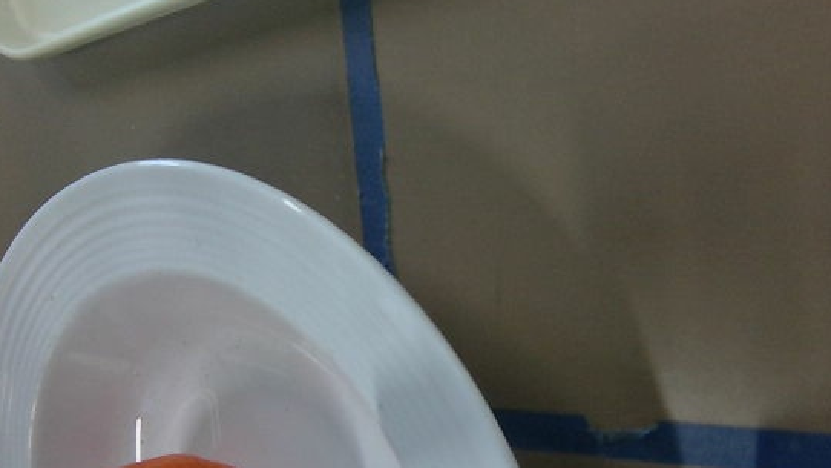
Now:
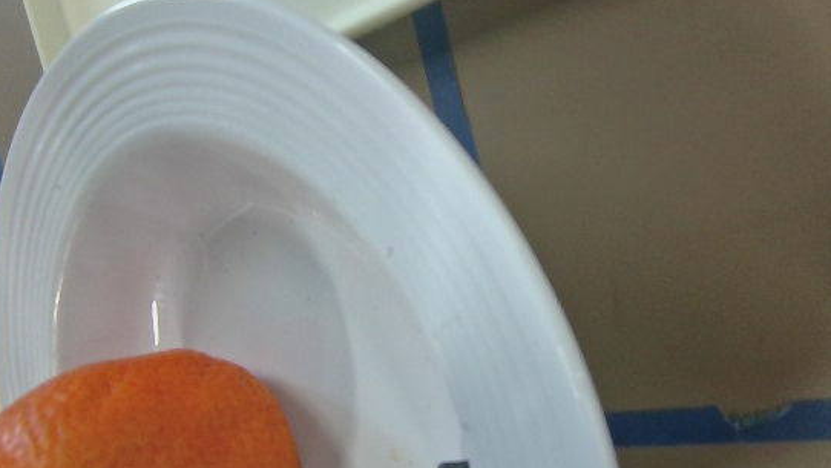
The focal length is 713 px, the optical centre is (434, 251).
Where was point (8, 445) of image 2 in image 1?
moved
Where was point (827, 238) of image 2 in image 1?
[717, 254]
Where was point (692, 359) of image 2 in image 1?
[565, 364]
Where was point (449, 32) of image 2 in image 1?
out of view
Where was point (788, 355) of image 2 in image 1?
[662, 373]
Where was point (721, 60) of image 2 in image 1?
[639, 48]
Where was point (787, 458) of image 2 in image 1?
out of view
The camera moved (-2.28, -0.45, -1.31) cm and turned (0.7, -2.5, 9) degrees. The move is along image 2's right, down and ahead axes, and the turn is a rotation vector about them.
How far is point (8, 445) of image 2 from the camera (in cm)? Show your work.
Same point in image 1: it moved, so can't triangulate
Estimated depth: about 15.5 cm
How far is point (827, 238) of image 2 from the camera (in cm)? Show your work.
Same point in image 1: (717, 254)
Lens distortion: small
Without the rotation = (717, 254) rotated by (-0.7, 2.5, -9) degrees = (751, 215)
Disparity in x = 751 - 827 = -76 px
Pixels from centre = 751 - 434 = 317 px
Depth = (focal length * move right - pixels from centre * move ahead) / disparity = (713 * (-2.28) - 317 * (-1.31)) / (-76) = (-1625.64 - (-415.27)) / (-76) = -1210.37 / (-76) = 15.9 cm
